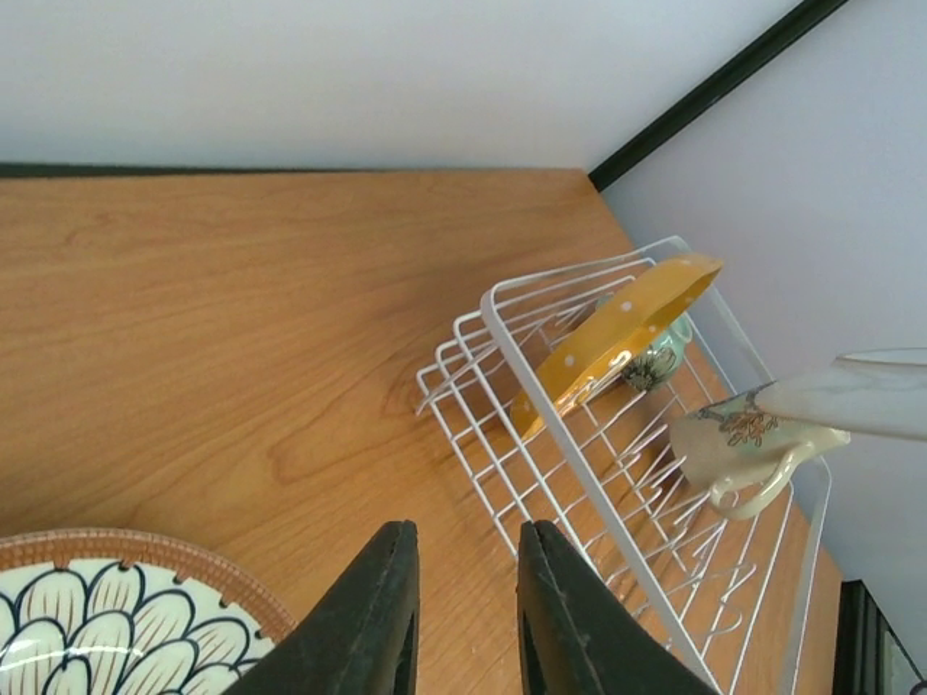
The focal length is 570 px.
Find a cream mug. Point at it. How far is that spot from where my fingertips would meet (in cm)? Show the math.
Where the fingertips would meet: pixel (466, 556), depth ≈ 9.5 cm
Cream mug: pixel (735, 445), depth ≈ 46.5 cm
Ahead = object depth - fingertip depth = 46.5 - 9.5 = 37.0 cm
Right of the fingertips ≈ 22.7 cm
Down from the fingertips ≈ 4.4 cm
Straight-line distance = sqrt(ahead^2 + right^2 + down^2) = sqrt(37.0^2 + 22.7^2 + 4.4^2) = 43.6 cm
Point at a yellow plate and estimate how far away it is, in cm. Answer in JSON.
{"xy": [626, 325], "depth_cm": 34.1}
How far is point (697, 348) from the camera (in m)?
0.824
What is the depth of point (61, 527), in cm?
24.0
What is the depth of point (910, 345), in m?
0.737
